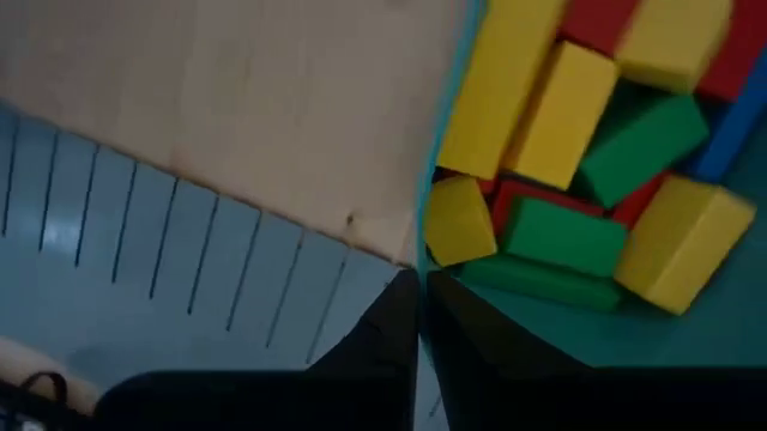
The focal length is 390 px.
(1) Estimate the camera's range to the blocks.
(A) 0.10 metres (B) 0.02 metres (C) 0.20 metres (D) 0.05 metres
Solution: C
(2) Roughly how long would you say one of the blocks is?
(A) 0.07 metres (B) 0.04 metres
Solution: A
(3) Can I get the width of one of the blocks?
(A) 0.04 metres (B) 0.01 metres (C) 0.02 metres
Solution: A
